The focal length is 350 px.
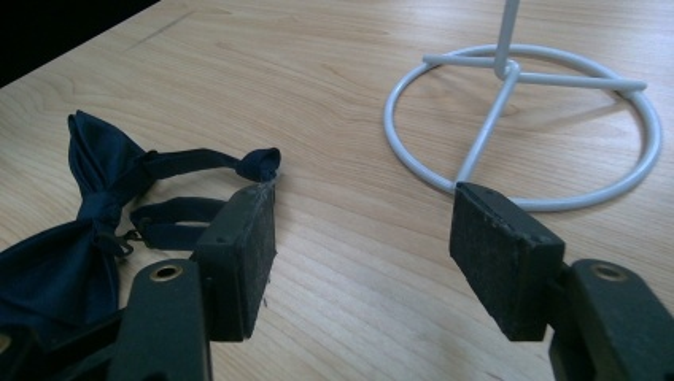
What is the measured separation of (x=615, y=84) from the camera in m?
0.18

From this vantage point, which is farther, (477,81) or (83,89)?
(83,89)

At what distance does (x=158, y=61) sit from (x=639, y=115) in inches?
13.77

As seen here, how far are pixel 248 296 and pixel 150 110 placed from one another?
23.3cm

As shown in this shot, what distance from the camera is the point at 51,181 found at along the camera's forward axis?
0.22 meters

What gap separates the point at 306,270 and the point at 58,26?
0.65m

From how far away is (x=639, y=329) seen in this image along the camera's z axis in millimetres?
52

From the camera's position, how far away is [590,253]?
5.37 inches

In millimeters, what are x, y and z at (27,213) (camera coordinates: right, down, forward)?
(-182, 14, 202)

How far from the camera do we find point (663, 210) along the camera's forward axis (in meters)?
0.14

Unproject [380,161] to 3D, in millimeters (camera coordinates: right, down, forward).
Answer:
(24, -16, 185)

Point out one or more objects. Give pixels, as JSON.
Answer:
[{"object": "dark bow tie", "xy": [88, 207]}]

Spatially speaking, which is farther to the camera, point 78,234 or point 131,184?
point 131,184

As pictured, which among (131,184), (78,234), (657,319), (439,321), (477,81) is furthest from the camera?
(477,81)

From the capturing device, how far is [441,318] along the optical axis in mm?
129

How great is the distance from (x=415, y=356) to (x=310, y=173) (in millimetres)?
103

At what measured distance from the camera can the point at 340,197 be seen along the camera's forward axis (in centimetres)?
17.3

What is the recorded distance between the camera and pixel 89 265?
150mm
